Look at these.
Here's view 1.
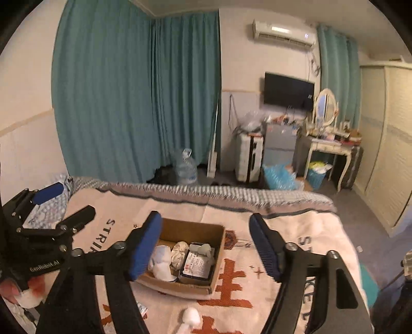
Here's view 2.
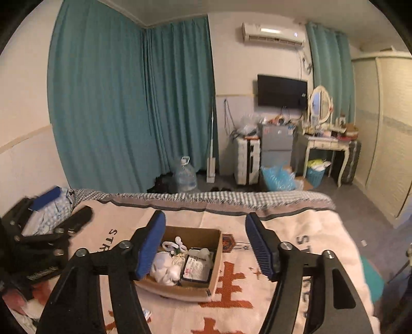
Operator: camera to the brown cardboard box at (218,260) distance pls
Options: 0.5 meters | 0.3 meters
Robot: 0.3 meters
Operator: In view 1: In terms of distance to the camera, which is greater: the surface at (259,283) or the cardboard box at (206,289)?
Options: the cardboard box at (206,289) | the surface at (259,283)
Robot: the surface at (259,283)
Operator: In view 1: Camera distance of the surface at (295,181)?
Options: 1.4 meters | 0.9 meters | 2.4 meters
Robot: 1.4 meters
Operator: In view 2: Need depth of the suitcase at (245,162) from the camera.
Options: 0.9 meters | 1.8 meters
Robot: 1.8 meters
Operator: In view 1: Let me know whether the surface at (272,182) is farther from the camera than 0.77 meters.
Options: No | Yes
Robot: Yes
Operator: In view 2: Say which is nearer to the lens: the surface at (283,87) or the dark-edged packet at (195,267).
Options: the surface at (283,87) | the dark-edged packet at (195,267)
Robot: the dark-edged packet at (195,267)
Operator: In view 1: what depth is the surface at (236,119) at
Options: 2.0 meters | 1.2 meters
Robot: 2.0 meters
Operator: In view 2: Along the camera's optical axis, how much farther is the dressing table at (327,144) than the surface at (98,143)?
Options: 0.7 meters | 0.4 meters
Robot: 0.4 meters
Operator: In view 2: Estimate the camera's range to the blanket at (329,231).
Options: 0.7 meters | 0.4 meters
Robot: 0.4 meters
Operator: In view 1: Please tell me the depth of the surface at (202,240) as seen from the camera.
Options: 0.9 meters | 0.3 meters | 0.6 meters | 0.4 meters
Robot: 0.4 meters
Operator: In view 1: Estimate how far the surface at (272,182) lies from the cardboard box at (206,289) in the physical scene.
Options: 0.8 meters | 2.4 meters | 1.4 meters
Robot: 1.4 meters
